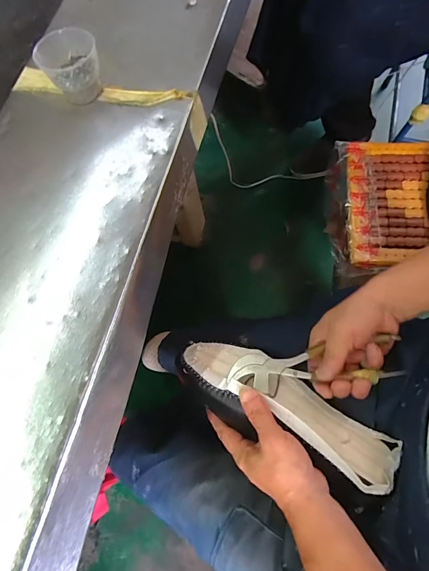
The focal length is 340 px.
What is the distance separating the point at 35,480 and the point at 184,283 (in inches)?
29.81

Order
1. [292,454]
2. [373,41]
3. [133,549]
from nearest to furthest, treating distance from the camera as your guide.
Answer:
[292,454] → [373,41] → [133,549]

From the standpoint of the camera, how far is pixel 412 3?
58.2 centimetres

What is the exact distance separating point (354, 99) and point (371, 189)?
0.468 metres

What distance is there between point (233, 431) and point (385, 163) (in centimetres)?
51.2

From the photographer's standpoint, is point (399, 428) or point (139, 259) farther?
point (399, 428)

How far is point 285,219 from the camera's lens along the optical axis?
1059 mm

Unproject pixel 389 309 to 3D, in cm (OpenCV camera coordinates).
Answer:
(19.4, 2.7, 38.0)

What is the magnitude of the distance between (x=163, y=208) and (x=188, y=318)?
647mm

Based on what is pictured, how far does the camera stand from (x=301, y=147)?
1038 millimetres

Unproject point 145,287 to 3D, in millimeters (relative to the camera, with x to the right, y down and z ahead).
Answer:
(-67, 2, 331)

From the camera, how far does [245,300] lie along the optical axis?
1015mm

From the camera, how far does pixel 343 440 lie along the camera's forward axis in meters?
0.376

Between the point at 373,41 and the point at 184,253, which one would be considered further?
the point at 184,253

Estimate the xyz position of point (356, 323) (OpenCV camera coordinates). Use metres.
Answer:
(0.151, 0.041, 0.363)

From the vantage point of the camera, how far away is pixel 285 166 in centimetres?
108.5

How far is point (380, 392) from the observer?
39.8cm

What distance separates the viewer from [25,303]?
32.6 centimetres

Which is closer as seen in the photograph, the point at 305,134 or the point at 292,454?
the point at 292,454

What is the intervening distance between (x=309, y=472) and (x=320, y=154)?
0.945 metres

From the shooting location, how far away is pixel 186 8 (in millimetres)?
438

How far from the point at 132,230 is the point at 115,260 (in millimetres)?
34

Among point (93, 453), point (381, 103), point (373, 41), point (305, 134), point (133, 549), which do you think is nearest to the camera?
point (93, 453)
